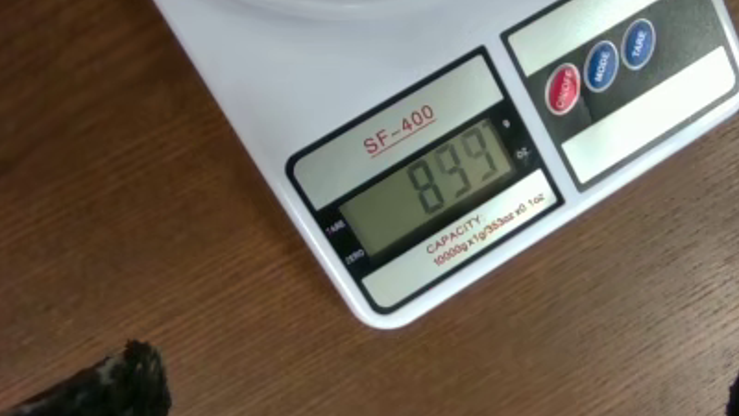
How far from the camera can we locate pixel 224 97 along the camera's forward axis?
0.562ft

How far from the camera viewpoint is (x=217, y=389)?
0.20 metres

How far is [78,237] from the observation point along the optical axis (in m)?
0.20

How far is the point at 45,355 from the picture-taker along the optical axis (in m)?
0.20

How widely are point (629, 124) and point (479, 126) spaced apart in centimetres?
5.0

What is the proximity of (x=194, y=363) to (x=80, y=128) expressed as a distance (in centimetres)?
7.9

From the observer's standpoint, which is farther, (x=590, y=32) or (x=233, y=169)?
(x=233, y=169)

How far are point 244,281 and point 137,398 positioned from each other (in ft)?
0.34

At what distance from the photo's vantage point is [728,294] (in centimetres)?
20.3

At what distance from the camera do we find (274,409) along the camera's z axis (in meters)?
0.20

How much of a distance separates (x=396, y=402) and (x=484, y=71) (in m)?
0.11

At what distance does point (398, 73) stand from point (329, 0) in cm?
2.8

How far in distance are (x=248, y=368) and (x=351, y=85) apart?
95 millimetres

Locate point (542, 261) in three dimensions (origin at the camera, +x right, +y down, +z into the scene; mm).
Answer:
(59, 18, 200)

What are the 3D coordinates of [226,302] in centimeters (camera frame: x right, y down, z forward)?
(-4.4, 2.9, 19.8)

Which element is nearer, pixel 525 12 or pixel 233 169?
pixel 525 12

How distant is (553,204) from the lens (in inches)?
7.18

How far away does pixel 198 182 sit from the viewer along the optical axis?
0.19m

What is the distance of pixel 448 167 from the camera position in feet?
0.58

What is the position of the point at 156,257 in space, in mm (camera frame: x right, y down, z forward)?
(-64, 15, 196)
